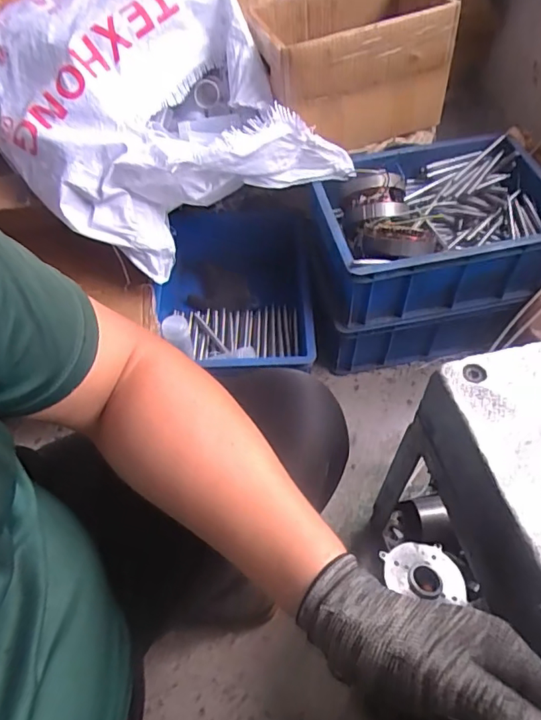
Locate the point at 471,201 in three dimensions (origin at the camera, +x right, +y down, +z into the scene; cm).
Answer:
(37.4, -29.4, 98.4)

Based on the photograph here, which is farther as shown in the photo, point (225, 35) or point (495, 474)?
point (225, 35)

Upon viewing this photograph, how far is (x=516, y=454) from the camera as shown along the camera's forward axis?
17.98 inches

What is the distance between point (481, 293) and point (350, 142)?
374 millimetres

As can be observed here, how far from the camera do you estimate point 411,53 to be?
0.885 metres

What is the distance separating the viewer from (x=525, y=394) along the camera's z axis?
1.601 feet

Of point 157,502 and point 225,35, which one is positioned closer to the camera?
point 157,502

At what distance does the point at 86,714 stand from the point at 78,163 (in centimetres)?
76.3

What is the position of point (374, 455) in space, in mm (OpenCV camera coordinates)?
(187, 174, 933)

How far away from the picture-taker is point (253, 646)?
759 millimetres

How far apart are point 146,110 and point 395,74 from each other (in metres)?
0.428

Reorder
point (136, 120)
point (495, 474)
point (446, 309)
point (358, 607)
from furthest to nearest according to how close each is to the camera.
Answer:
point (446, 309)
point (136, 120)
point (495, 474)
point (358, 607)

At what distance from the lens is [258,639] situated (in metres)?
0.763

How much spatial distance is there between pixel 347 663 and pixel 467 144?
3.277 feet

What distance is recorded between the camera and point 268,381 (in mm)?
485

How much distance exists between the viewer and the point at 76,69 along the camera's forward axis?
874 mm

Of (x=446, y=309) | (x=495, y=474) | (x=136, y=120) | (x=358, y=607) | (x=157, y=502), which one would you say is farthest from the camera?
(x=446, y=309)

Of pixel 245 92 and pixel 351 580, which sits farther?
pixel 245 92

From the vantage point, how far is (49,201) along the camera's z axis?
899 millimetres

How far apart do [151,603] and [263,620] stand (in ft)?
1.121

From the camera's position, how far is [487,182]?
39.90 inches

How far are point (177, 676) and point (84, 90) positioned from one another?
92.9 cm

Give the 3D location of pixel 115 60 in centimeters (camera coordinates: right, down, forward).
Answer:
(-25.8, -49.8, 88.6)
